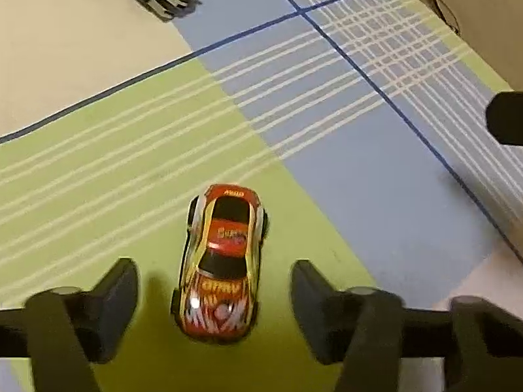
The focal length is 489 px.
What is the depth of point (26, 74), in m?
0.241
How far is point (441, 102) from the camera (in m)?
0.259
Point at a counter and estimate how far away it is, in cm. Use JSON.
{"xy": [362, 156], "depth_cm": 23.4}
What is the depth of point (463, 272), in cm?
20.4
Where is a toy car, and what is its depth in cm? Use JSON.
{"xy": [223, 261], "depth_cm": 17.9}
